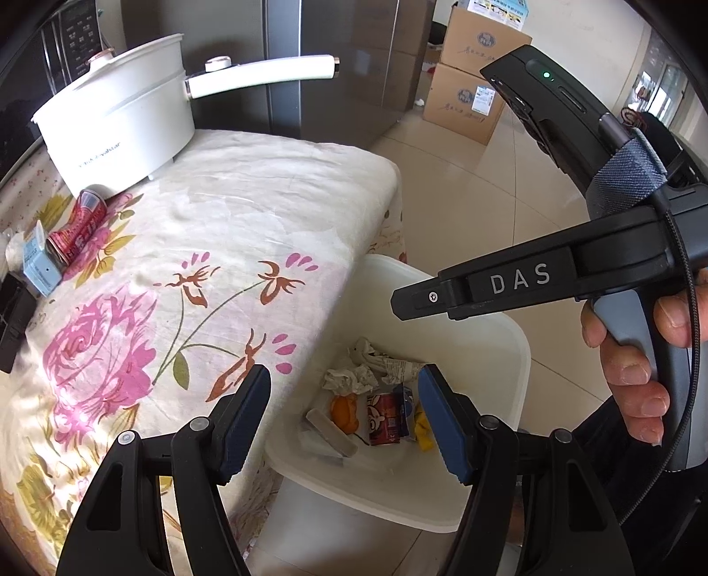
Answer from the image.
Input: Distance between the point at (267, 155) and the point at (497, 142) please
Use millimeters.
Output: Around 1303 millimeters.
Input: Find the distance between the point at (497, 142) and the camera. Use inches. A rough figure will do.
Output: 42 inches, roughly.
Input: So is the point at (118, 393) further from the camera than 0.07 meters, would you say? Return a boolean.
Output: true
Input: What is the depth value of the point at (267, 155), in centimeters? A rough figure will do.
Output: Close to 28 centimeters.
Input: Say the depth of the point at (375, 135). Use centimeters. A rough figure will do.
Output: Looks like 78 centimeters.
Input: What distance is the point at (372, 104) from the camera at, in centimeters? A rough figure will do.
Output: 62 centimeters from the camera.
